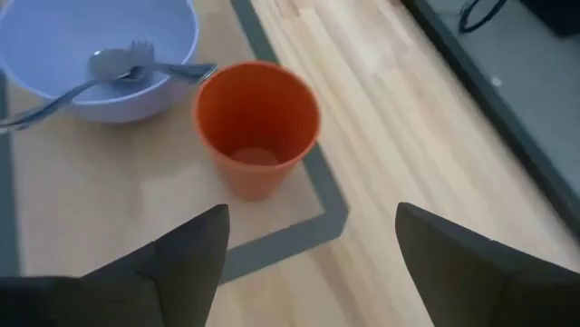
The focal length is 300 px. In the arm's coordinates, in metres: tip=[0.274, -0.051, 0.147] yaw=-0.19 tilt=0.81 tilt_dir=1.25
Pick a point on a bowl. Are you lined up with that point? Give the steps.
Bowl: pixel (55, 31)
Spot straight below the gripper: (275, 266)
Gap right in the picture ≈ -0.205 m
Gap up in the picture ≈ 0.189 m
Picture right, in the arm's axes = (cos(yaw), sin(yaw)) = (cos(-0.19), sin(-0.19)) = (0.982, -0.189)
Picture up, in the arm's axes = (-sin(yaw), cos(yaw)) = (0.189, 0.982)
Move = gap right × picture right + gap up × picture up = -0.205 × (0.982, -0.189) + 0.189 × (0.189, 0.982) = (-0.166, 0.224) m
New position = tip + move = (0.274, -0.051) + (-0.166, 0.224) = (0.108, 0.173) m
Length of the move = √((-0.166)² + 0.224²) = 0.279 m
Lined up (within 0.02 m)? 0.279 ≥ 0.02, so no
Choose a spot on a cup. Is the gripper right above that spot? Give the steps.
Cup: pixel (255, 110)
Spot straight below the gripper: (275, 266)
Gap right in the picture ≈ -0.025 m
Gap up in the picture ≈ 0.112 m
Picture right, in the arm's axes = (cos(yaw), sin(yaw)) = (cos(-0.19), sin(-0.19)) = (0.982, -0.189)
Picture up, in the arm's axes = (-sin(yaw), cos(yaw)) = (0.189, 0.982)
Move = gap right × picture right + gap up × picture up = -0.025 × (0.982, -0.189) + 0.112 × (0.189, 0.982) = (-0.003, 0.115) m
New position = tip + move = (0.274, -0.051) + (-0.003, 0.115) = (0.271, 0.064) m
Length of the move = √((-0.003)² + 0.115²) = 0.115 m
Lined up (within 0.02 m)? 0.115 ≥ 0.02, so no
